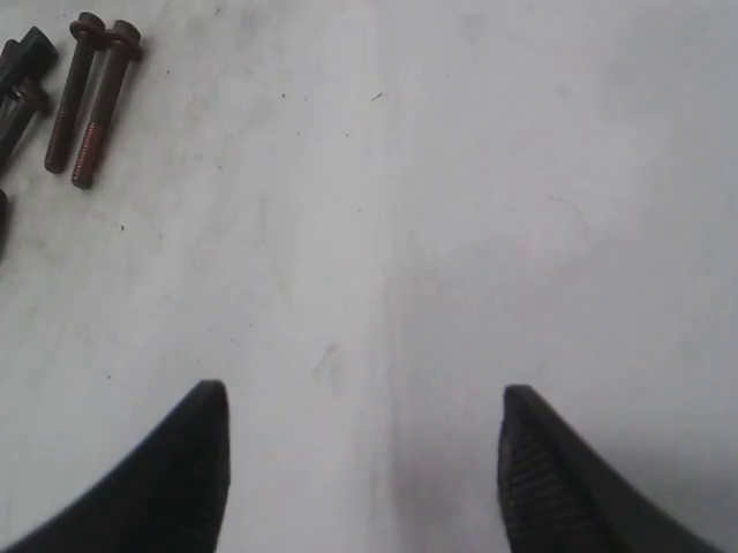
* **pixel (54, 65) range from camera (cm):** 31.2
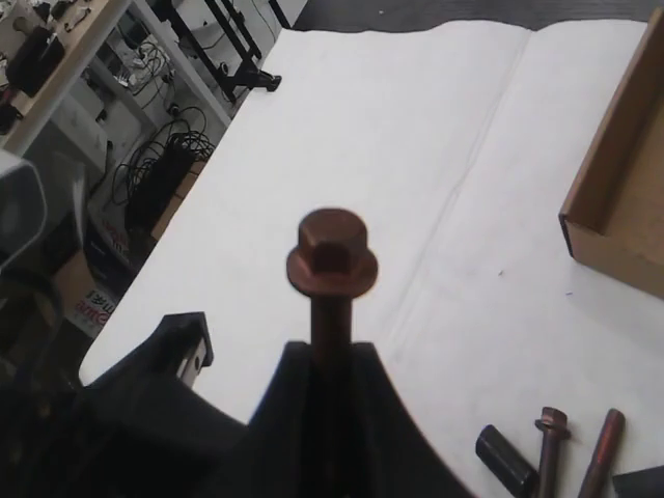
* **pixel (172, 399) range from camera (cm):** 14.2
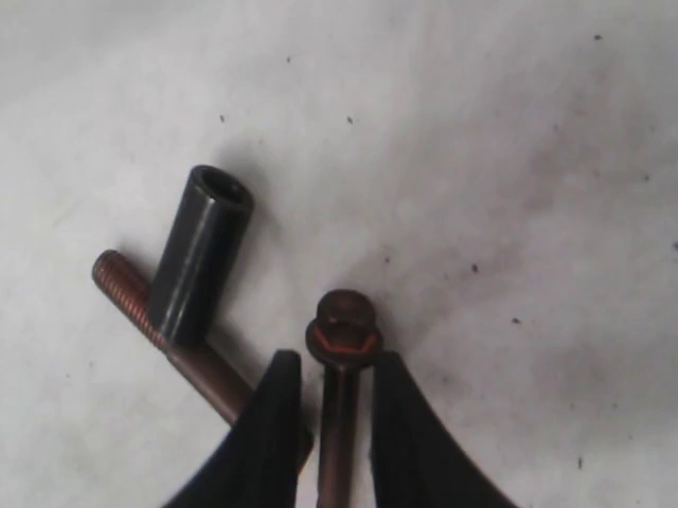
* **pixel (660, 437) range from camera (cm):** 12.3
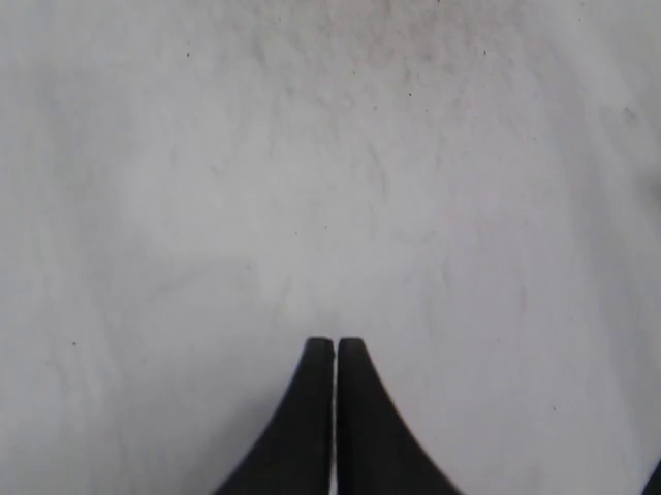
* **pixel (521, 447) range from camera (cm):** 19.3
